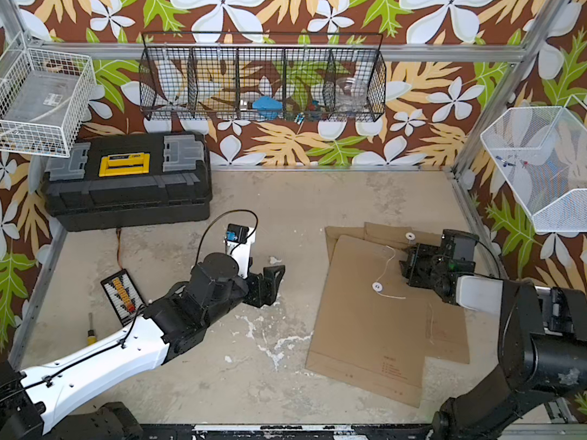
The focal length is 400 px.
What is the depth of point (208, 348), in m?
0.887
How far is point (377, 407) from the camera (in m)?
0.810
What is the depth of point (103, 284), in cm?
96.4
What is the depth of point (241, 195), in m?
1.167
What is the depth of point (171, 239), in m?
1.070
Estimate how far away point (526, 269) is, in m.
0.978
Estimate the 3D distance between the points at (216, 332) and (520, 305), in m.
0.604
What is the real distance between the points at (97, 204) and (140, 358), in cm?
56.4
